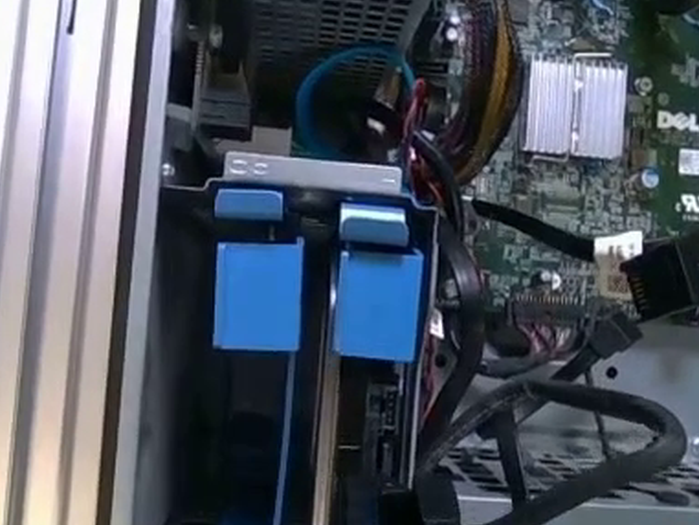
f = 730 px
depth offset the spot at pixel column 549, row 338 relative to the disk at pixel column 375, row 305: 137mm
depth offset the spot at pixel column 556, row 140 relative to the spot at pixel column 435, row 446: 86mm
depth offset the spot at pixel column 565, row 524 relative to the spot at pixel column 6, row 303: -84mm
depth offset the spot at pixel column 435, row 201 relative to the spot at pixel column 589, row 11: -85mm
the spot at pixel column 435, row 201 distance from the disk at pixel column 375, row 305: 76mm
